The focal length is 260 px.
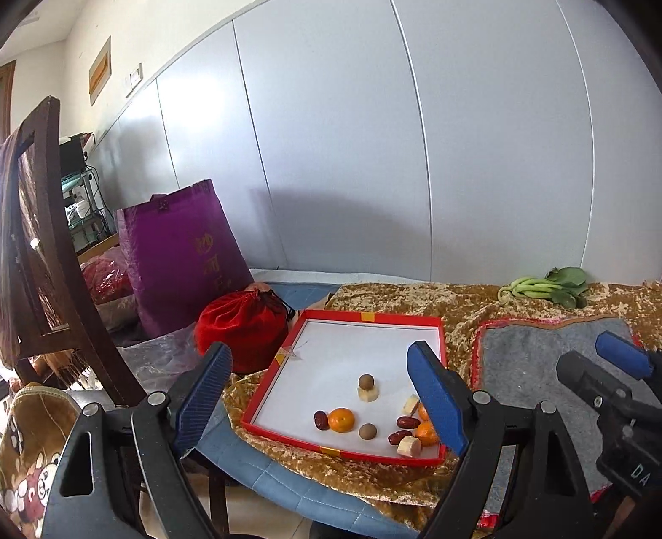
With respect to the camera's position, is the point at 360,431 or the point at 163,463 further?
the point at 360,431

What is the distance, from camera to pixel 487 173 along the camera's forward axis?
16.35 inches

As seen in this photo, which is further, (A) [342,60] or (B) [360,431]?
(A) [342,60]

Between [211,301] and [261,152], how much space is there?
1.235 feet

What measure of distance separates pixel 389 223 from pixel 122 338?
29.16 inches

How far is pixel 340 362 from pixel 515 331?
317 millimetres

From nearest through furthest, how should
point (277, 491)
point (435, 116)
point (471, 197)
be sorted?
point (277, 491) → point (435, 116) → point (471, 197)

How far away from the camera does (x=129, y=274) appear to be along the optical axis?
0.403m

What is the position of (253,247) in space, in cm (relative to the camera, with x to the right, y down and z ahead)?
(-23.0, -6.5, 75.2)

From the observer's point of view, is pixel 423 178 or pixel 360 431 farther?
pixel 423 178

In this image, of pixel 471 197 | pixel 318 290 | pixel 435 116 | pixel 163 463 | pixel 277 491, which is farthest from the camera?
pixel 318 290

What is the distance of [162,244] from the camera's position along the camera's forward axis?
0.391 metres

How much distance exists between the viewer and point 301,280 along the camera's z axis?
65.9 cm

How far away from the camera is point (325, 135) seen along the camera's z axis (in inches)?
20.06

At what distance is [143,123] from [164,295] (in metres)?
0.780

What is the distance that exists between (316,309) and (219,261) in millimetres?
219

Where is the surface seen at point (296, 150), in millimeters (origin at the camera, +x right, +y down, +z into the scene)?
(-78, -273, 553)

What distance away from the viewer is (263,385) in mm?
351

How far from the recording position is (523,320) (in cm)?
37.9

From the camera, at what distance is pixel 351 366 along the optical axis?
15.60 inches

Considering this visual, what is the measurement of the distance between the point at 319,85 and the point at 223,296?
488mm

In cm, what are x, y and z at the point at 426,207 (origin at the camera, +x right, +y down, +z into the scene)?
(19.9, -12.8, 50.4)

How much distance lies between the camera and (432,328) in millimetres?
439
